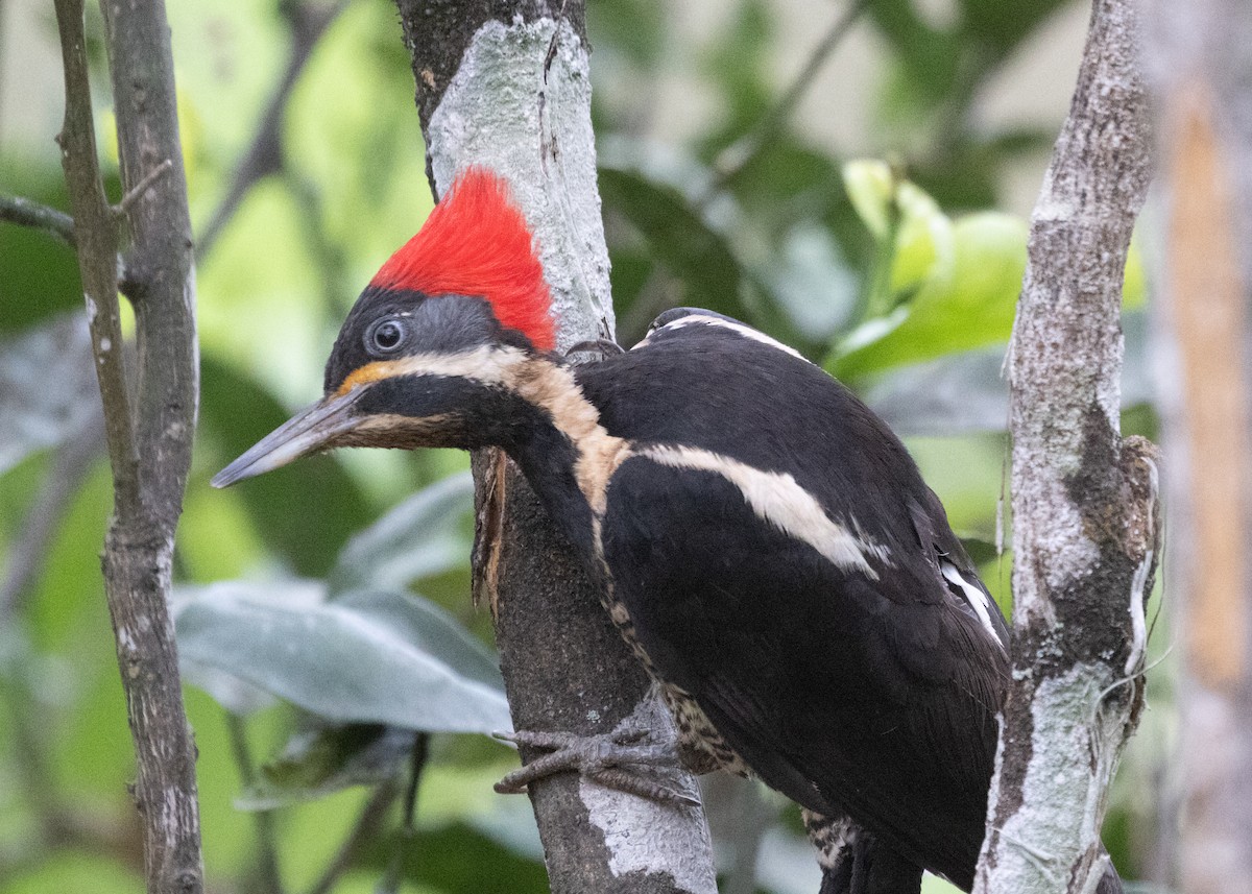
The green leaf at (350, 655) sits 47.4 cm from the camera.
